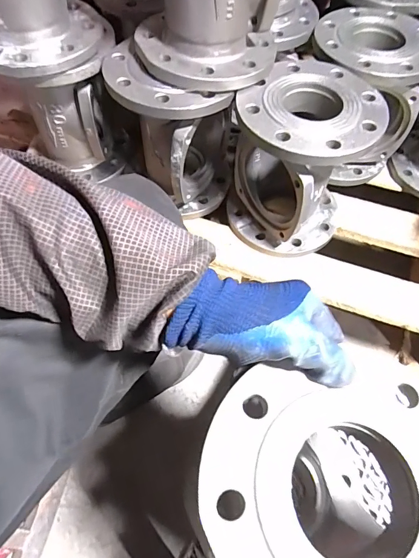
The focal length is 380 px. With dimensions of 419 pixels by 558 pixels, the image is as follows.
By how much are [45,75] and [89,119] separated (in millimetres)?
116

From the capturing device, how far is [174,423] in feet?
2.199

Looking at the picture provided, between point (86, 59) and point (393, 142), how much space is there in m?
0.515

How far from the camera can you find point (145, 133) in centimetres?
58.3

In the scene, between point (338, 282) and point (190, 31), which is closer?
point (190, 31)

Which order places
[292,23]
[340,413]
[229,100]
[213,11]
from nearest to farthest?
1. [340,413]
2. [213,11]
3. [229,100]
4. [292,23]

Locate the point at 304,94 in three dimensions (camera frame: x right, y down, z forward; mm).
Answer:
(128, -247, 508)

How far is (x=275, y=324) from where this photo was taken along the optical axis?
0.240m

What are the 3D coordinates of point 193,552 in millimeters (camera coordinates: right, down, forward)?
(-17, 291, 402)

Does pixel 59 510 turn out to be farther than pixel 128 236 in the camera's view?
Yes

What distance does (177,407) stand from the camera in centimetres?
68.0

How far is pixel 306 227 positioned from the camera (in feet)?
2.088

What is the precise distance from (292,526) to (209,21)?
517 millimetres

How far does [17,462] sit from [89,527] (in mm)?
356

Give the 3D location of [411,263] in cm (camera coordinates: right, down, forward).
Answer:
(43.4, -3.3, 81.6)

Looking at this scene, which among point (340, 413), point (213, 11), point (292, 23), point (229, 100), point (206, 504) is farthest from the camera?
point (292, 23)

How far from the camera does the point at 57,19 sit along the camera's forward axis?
1.613ft

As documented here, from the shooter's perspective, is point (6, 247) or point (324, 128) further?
point (324, 128)

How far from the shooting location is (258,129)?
18.40 inches

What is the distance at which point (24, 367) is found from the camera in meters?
0.307

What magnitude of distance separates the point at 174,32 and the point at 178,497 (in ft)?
2.229

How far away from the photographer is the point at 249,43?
52.9cm

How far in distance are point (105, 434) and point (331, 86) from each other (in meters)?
0.638
